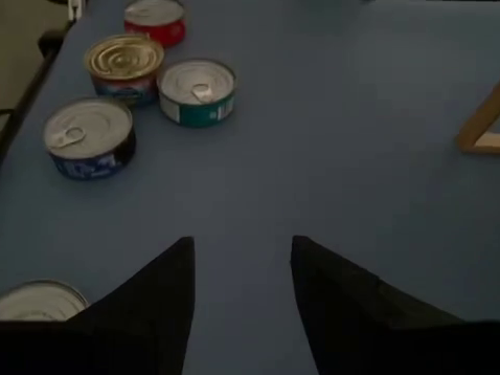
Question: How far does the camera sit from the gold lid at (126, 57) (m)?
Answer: 0.374 m

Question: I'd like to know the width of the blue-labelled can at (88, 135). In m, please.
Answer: 0.078 m

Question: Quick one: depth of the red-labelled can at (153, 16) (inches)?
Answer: 17.8 in

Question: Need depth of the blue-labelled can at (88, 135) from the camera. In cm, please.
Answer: 31.5 cm

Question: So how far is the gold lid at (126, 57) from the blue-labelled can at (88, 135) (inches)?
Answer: 4.5 in

